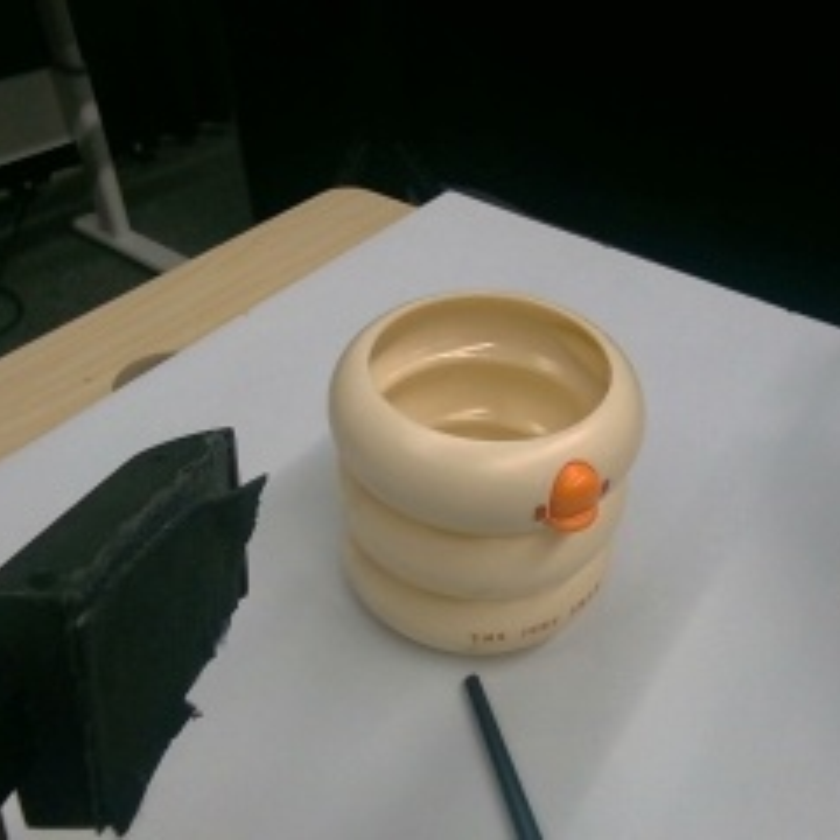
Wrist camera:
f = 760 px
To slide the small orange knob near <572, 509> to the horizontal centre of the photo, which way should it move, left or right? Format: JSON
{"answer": "left"}

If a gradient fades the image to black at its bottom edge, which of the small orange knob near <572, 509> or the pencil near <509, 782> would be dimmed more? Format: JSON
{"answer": "the pencil"}

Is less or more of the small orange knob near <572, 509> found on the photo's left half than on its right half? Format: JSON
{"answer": "less"}

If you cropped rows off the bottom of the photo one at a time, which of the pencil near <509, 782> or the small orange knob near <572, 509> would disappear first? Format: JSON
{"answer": "the pencil"}

